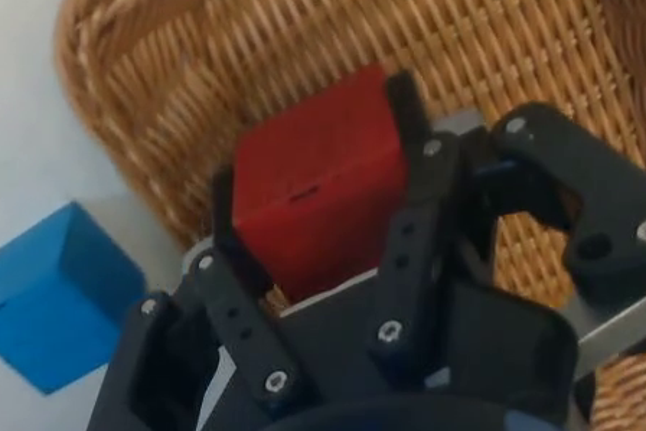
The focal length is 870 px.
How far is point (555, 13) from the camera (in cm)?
30.5
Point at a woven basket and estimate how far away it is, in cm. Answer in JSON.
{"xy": [211, 22], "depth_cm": 30.6}
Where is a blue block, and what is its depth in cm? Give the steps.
Position in the image: (56, 290)
Opposite edges: (1, 356), (115, 243)
Size in pixels = sqrt((115 - 1)**2 + (356 - 243)**2) = 161 px
Real size ~ 6.7 cm
Distance from the camera = focal length * real size / size in pixels = 870 * 6.7 / 161 = 36.2 cm
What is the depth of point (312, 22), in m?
0.304
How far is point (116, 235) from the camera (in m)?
0.380
